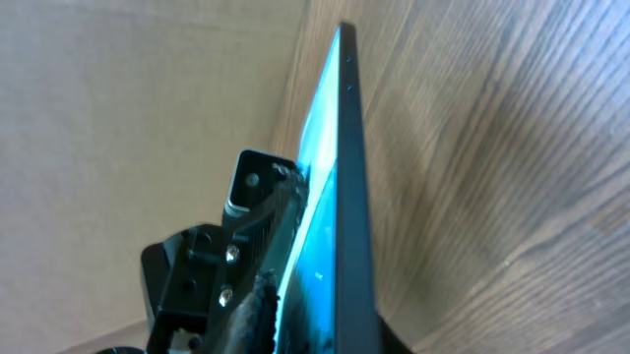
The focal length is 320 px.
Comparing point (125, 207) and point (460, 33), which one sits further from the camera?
point (125, 207)

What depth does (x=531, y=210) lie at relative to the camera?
0.881ft

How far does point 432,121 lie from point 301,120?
214 mm

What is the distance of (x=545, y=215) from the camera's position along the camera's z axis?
0.26 metres

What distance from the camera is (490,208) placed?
29.4 cm

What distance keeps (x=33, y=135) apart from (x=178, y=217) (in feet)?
0.80

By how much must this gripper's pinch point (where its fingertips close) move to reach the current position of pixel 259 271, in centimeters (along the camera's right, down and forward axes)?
(-1.8, -0.1, 1.6)

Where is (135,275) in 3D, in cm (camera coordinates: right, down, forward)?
(-31.4, 17.9, 56.5)

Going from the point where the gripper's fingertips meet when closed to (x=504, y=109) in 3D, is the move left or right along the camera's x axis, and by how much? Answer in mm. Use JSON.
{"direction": "right", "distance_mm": 164}

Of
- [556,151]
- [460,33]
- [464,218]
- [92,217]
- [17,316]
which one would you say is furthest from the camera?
[17,316]

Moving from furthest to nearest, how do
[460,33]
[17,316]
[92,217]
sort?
1. [17,316]
2. [92,217]
3. [460,33]

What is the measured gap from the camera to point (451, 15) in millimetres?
287

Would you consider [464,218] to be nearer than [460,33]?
No

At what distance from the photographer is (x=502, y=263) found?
29.5cm

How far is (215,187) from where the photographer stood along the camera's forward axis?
0.55 m

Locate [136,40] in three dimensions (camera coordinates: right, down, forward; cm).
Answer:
(-18.7, -14.4, 33.8)

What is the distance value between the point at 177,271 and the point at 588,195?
0.29 m

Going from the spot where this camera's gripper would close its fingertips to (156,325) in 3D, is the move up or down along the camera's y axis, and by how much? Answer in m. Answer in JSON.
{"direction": "down", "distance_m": 0.035}

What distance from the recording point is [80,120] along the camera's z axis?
1.164 ft

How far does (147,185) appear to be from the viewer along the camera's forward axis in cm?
46.2

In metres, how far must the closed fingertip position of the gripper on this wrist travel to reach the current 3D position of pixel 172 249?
0.11

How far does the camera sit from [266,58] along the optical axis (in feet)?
1.46

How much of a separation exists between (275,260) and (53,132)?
36.7cm

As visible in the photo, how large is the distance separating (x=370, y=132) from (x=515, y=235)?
185 millimetres

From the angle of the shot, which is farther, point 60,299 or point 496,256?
point 60,299

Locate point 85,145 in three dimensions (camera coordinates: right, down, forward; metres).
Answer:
(-0.268, -0.036, 0.374)

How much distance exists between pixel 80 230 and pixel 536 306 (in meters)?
0.55
